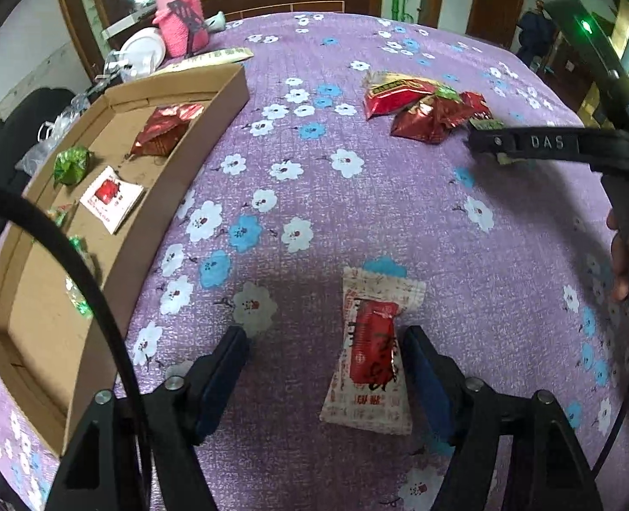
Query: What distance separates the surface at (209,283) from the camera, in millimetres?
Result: 130 millimetres
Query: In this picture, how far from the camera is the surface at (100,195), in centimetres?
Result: 14.8 centimetres
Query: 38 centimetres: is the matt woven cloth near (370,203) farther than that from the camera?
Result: no
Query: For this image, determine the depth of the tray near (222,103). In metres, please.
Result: 0.165 metres
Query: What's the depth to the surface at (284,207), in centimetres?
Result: 15.3 centimetres
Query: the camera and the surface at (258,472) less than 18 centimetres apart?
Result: yes
